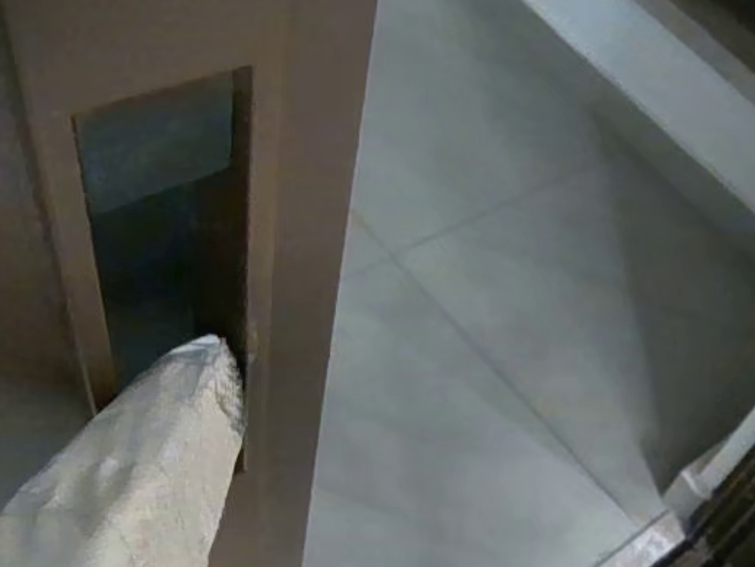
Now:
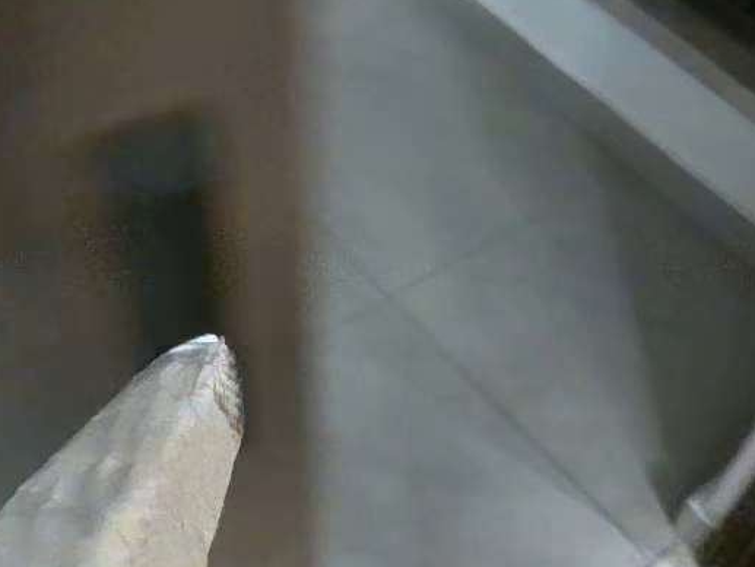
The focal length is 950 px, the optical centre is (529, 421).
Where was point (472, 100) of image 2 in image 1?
[479, 67]
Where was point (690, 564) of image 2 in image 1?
[678, 534]
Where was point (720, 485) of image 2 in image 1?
[714, 459]
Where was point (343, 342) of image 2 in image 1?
[346, 297]
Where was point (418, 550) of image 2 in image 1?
[415, 505]
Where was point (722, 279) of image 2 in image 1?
[716, 262]
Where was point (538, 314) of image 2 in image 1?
[537, 283]
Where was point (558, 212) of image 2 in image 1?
[560, 184]
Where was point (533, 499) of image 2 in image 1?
[528, 462]
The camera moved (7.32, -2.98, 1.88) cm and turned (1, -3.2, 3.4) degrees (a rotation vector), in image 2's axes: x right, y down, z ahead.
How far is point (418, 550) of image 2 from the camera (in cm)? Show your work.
Match in image 1: (415, 505)
Lens distortion: small
With the camera's turn undone = (415, 505) rotated by (-1, 3.2, -3.4) degrees = (474, 526)
Shift in x = 474 - 418 = 56 px
Pixels from centre = 474 - 529 = -55 px
Depth = (focal length * move right - pixels from centre * move ahead) / shift = (950 * 7.32 - (-55) * 1.88) / 56 = (6954 - (-103.4)) / 56 = 7057.4 / 56 = 126.0 cm
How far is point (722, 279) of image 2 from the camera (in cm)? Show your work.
Match in image 1: (716, 262)
Lens distortion: small
With the camera's turn undone = (716, 262) rotated by (-1, 3.2, -3.4) degrees = (762, 265)
Shift in x = 762 - 722 = 40 px
Pixels from centre = 762 - 529 = 233 px
Depth = (focal length * move right - pixels from centre * move ahead) / shift = (950 * 7.32 - 233 * 1.88) / 40 = (6954 - 438.04) / 40 = 6515.96 / 40 = 162.9 cm
